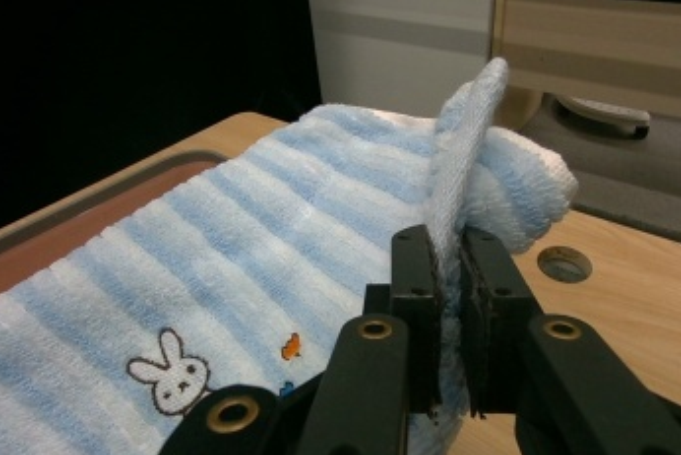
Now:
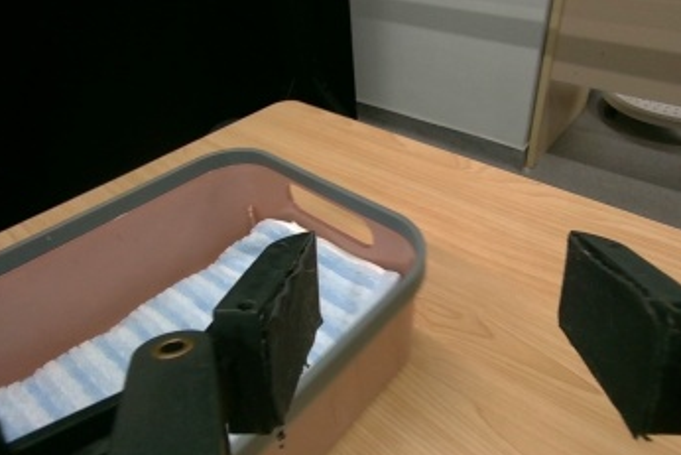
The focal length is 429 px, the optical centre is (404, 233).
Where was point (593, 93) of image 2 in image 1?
[546, 96]
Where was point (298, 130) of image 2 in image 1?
[252, 136]
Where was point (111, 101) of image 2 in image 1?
[89, 117]
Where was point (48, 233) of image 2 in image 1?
[52, 213]
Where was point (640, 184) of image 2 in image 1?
[587, 176]
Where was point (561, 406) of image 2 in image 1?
hidden
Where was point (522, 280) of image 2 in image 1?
hidden
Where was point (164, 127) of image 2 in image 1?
[141, 139]
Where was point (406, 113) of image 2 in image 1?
hidden
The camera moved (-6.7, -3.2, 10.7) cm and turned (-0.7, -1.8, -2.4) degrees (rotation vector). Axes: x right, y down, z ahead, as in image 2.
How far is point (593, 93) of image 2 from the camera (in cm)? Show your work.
In image 1: (546, 96)
Lens distortion: small
Without the rotation = (546, 96) rotated by (0.7, 1.8, 2.4) degrees = (568, 95)
Disparity in x = 568 - 593 = -25 px
Pixels from centre = 568 - 404 = 164 px
Depth = (focal length × move right - pixels from centre × move ahead) / disparity = (429 × (-6.7) - 164 × 10.7) / (-25) = (-2874.3 - 1754.8) / (-25) = -4629.1 / (-25) = 185.2 cm
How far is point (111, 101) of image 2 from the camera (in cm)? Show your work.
In image 1: (89, 117)
Lens distortion: small
Without the rotation = (89, 117) rotated by (0.7, 1.8, 2.4) degrees = (113, 101)
Disparity in x = 113 - 111 = 2 px, too small to triangulate
Estimated depth ≈ 116.2 cm
